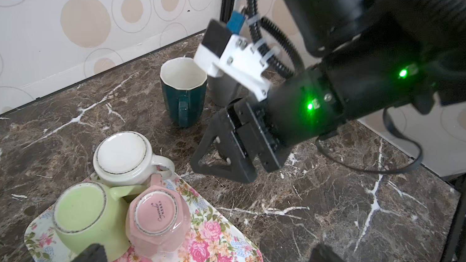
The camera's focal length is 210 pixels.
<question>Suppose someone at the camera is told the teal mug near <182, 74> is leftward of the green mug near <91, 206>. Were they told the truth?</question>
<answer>No.</answer>
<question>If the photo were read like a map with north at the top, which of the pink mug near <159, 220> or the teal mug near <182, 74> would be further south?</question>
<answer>The pink mug.</answer>
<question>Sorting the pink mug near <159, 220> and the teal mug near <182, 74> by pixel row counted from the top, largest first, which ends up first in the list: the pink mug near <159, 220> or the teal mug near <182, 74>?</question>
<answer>The pink mug.</answer>
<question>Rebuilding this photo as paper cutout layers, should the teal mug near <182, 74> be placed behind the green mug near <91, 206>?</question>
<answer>Yes.</answer>
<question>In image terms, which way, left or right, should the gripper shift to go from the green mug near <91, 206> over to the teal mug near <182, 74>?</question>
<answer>Right.</answer>
